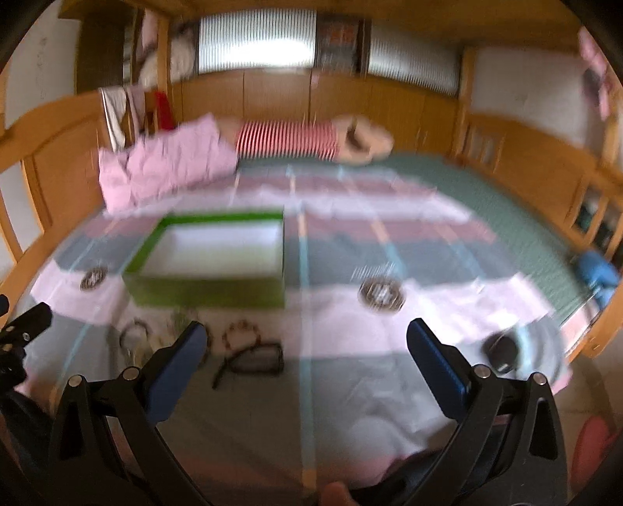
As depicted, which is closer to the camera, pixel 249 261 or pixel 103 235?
pixel 249 261

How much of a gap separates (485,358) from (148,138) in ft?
3.79

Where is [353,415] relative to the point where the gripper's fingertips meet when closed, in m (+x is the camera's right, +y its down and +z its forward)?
(0.053, 0.158, 0.107)

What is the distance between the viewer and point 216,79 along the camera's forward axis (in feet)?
3.41

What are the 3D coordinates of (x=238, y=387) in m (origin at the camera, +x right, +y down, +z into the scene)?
(-0.088, 0.171, 0.260)

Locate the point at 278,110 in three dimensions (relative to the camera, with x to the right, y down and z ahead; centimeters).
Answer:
(-17.4, -82.7, 121.2)

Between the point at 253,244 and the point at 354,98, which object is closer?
the point at 253,244

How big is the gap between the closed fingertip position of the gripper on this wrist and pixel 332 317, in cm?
24.4

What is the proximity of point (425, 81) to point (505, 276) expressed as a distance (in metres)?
1.46

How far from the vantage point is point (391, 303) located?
387mm

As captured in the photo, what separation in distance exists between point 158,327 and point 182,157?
657 millimetres

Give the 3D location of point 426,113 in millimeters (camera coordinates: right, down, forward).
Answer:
(799, -937, 1270)

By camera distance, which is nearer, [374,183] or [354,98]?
[374,183]

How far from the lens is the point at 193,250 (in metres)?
0.48

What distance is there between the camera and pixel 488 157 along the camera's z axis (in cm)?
110.7

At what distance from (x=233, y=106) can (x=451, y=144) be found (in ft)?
4.96

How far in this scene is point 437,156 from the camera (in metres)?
1.45

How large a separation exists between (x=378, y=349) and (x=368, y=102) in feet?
4.65

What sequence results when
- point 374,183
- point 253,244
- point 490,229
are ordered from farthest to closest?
1. point 374,183
2. point 490,229
3. point 253,244

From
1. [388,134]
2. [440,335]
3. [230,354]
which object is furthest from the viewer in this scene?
[388,134]

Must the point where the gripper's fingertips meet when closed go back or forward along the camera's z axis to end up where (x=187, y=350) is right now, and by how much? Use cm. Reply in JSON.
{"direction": "back", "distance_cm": 4.3}

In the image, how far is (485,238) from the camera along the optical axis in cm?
58.1

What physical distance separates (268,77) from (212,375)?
4.668 feet

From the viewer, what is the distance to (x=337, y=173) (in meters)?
0.93

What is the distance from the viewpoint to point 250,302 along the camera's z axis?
354mm

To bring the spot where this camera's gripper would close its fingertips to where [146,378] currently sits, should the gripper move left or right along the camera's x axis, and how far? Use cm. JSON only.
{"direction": "left", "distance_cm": 5.7}

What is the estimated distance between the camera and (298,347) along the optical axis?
31.7 centimetres
